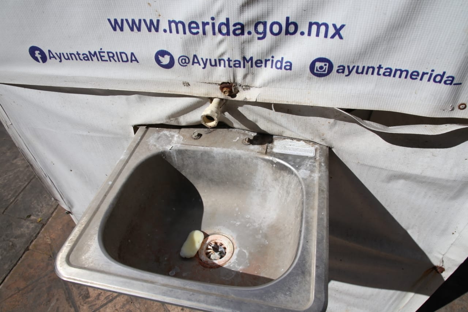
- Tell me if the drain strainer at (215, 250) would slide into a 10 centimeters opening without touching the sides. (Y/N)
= Y
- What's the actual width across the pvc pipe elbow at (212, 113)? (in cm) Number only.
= 2.4
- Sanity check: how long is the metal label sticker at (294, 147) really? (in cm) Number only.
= 7.1
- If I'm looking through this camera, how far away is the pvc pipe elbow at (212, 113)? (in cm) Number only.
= 57.8
